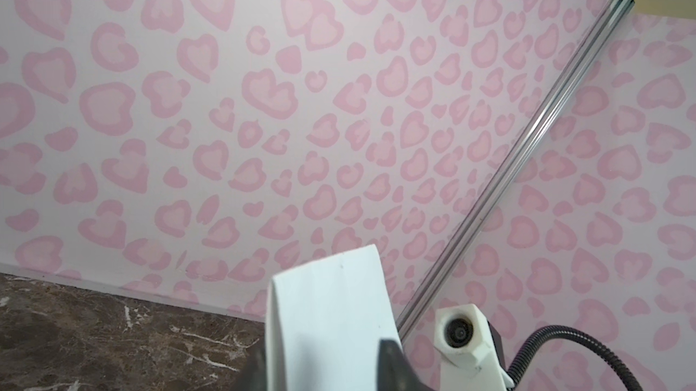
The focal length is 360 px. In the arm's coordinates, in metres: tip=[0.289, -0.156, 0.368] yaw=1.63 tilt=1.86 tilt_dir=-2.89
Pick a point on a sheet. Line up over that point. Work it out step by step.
Sheet: at (329, 333)
Going straight down, the gripper lands at: (304, 388)
Offset right in the picture ≈ 0.003 m
Offset up in the picture ≈ 0.013 m
Picture right, in the arm's axes = (cos(yaw), sin(yaw)) = (cos(1.63), sin(1.63)) = (-0.059, 0.998)
Picture up, in the arm's axes = (-sin(yaw), cos(yaw)) = (-0.998, -0.059)
Move = offset right × picture right + offset up × picture up = 0.003 × (-0.059, 0.998) + 0.013 × (-0.998, -0.059) = (-0.013, 0.002) m
Target = tip + move = (0.289, -0.156) + (-0.013, 0.002) = (0.276, -0.154) m
Length of the move = √((-0.013)² + 0.002²) = 0.013 m
Lined up already (within 0.02 m)? 0.013 < 0.02, so yes
